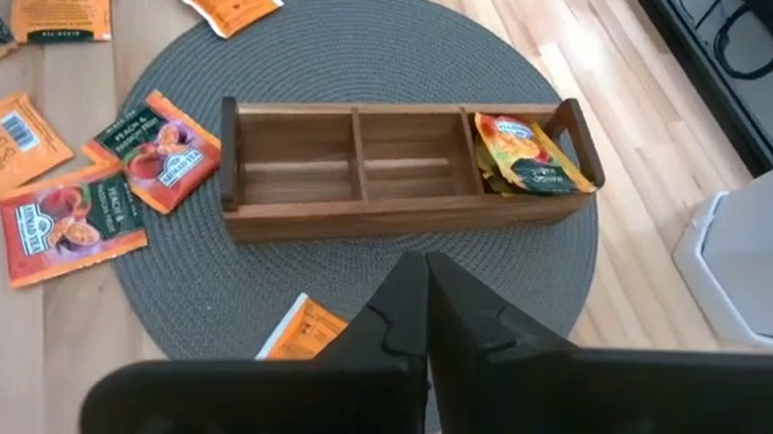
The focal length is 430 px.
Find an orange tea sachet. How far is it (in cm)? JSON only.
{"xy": [154, 140], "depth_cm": 30.3}
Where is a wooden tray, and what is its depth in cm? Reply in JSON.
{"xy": [341, 168], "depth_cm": 31.6}
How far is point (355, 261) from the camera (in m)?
0.298
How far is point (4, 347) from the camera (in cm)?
24.3
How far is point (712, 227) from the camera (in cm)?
33.1
